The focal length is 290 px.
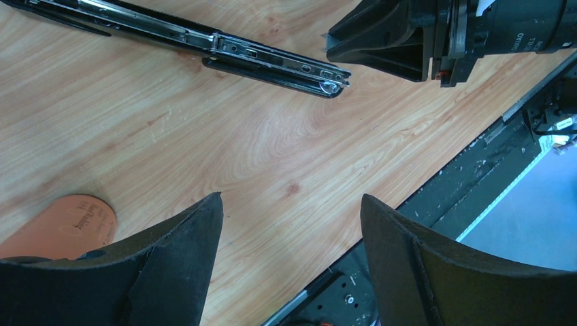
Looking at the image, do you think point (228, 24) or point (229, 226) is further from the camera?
point (229, 226)

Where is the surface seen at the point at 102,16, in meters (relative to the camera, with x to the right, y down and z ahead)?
(-0.142, -0.111, 0.216)

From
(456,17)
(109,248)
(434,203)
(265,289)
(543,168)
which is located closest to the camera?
(109,248)

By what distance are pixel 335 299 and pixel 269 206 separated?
0.154 m

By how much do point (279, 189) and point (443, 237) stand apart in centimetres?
23.8

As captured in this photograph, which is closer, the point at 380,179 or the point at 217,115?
the point at 217,115

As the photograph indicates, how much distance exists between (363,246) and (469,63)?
0.273 m

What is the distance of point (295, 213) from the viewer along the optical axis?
0.336 m

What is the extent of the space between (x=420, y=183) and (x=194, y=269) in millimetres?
376

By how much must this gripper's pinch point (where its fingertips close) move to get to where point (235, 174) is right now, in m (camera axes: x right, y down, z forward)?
(-0.058, -0.009, 0.151)

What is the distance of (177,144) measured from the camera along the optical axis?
27.2cm

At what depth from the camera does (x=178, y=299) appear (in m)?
0.091

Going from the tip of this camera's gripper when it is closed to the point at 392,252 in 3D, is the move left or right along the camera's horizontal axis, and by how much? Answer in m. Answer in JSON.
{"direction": "right", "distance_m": 0.036}

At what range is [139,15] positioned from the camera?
0.225 meters

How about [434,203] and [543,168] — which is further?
[543,168]

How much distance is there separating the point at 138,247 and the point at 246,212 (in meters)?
0.233

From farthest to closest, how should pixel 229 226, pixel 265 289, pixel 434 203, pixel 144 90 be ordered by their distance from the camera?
1. pixel 434 203
2. pixel 265 289
3. pixel 229 226
4. pixel 144 90

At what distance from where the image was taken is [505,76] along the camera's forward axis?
0.462m

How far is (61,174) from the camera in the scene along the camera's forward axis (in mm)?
238

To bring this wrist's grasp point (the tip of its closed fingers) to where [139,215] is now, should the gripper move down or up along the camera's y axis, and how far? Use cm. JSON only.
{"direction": "down", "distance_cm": 2.8}

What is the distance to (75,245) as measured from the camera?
16.8cm

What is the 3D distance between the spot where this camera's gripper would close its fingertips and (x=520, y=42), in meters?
0.147

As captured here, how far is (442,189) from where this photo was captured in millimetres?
433

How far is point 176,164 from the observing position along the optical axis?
0.900ft

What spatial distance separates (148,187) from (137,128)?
2.12 inches

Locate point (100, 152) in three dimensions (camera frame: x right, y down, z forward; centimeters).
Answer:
(-16.4, -1.1, 24.7)

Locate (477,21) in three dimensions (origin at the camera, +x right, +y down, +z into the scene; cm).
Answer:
(8.6, -6.8, 13.6)
